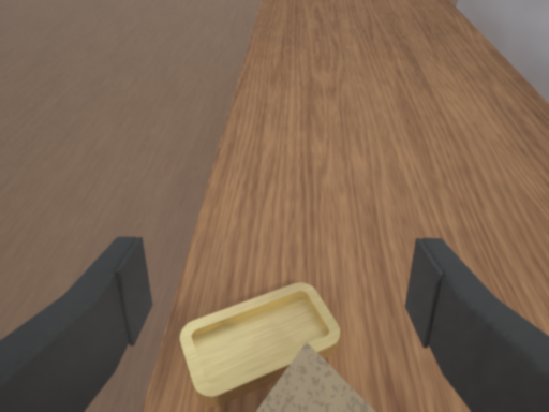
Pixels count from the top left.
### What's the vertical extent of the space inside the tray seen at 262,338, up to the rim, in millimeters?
10 mm

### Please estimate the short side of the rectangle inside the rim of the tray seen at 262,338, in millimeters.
49 mm

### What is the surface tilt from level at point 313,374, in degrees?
28°

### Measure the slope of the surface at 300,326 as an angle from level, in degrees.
0°

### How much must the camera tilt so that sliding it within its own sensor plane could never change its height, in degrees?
48°

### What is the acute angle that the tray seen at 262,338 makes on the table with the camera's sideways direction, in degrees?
24°

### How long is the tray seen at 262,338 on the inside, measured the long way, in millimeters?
106 mm

